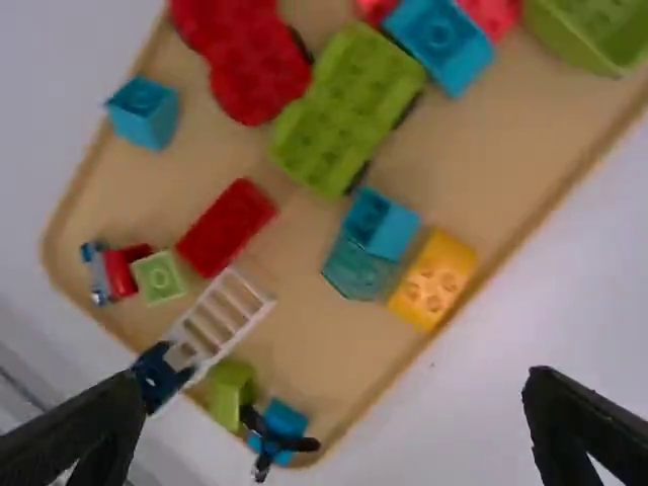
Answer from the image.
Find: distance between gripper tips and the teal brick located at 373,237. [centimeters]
14.3

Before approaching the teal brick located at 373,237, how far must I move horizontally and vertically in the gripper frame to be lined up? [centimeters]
right by 2.3 / down by 2.4

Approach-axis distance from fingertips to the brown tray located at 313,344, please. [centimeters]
15.5

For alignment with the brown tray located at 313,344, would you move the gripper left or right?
left

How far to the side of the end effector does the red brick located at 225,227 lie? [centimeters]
left by 7.1

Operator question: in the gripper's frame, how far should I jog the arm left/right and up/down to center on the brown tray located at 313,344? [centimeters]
left by 1.4 / down by 11.6

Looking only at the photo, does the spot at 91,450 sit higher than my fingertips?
no

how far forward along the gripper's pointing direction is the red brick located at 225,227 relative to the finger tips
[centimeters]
16.8

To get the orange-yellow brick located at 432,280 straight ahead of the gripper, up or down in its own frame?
down

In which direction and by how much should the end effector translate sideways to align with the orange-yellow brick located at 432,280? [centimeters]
right by 6.0

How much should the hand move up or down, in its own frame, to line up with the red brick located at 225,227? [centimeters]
down by 3.0

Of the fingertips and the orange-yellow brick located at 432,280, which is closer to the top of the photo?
the orange-yellow brick located at 432,280

